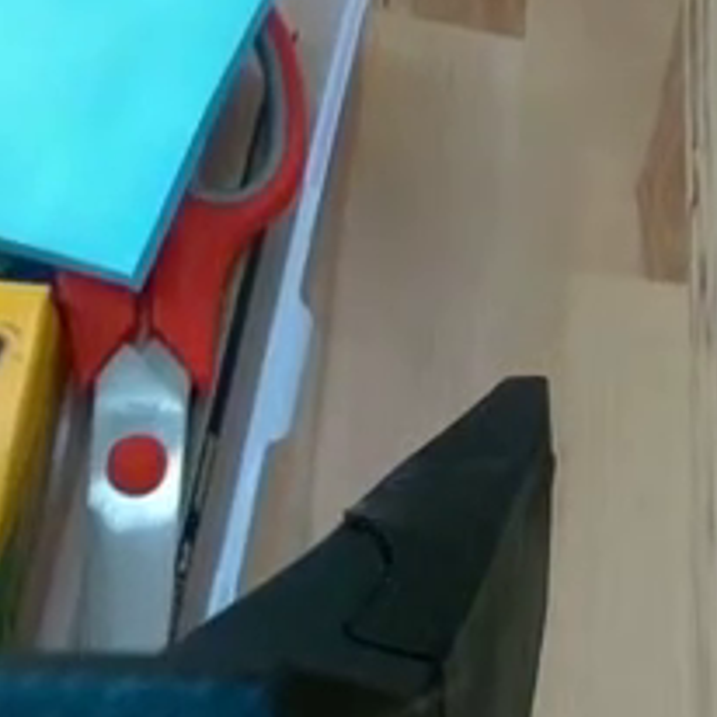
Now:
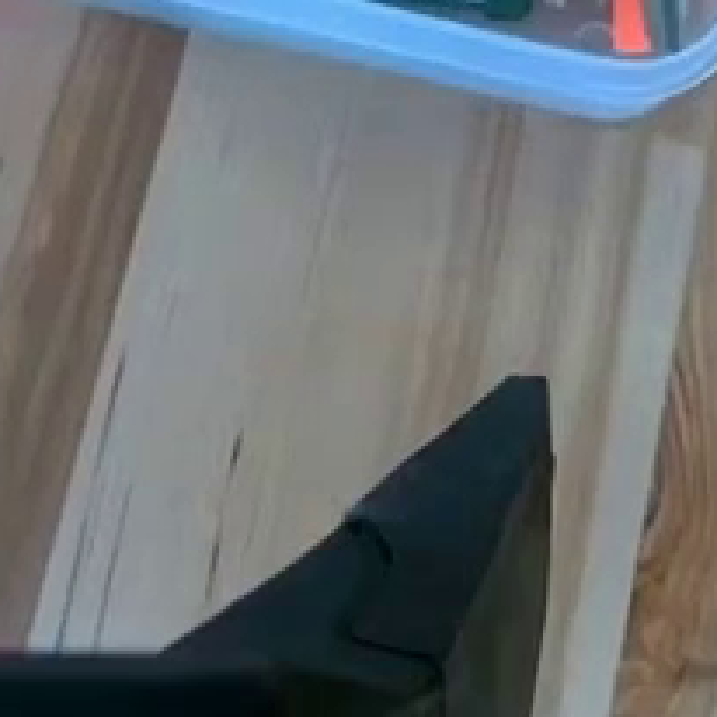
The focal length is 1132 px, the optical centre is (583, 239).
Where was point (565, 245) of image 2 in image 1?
out of view
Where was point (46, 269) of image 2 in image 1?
out of view
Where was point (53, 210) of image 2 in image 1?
out of view
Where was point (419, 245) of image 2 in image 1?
out of view
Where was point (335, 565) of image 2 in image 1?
on the gripper
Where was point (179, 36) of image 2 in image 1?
out of view
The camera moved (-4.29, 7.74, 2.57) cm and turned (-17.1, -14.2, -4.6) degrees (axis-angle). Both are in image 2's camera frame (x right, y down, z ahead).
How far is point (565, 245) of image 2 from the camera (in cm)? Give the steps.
Same point in image 1: out of view, so can't triangulate
Depth by eye ≈ 18.4 cm
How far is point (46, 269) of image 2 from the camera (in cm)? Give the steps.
Same point in image 1: out of view, so can't triangulate
Depth by eye ≈ 17.7 cm
